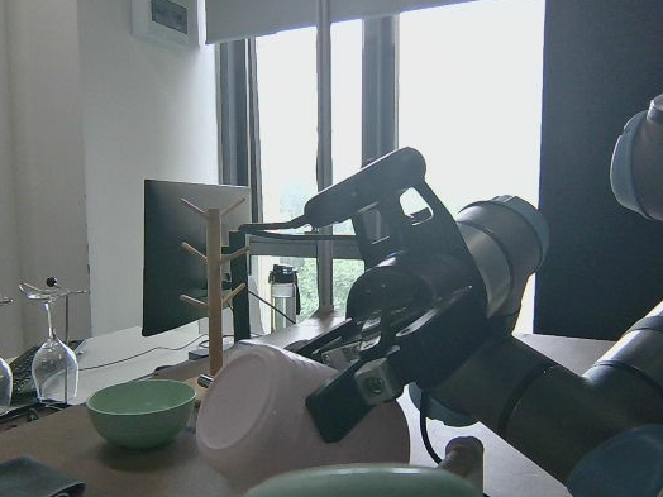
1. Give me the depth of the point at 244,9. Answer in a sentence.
The photo places the point at 244,9 at a depth of 2.95m.
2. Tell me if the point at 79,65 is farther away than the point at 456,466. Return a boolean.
true
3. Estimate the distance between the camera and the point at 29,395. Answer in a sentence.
By my estimate, the point at 29,395 is 1.15m from the camera.
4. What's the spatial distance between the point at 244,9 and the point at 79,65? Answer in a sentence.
The segment joining the point at 244,9 and the point at 79,65 has a length of 0.93m.
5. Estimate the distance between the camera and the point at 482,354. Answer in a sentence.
The z-distance from the camera to the point at 482,354 is 0.46m.
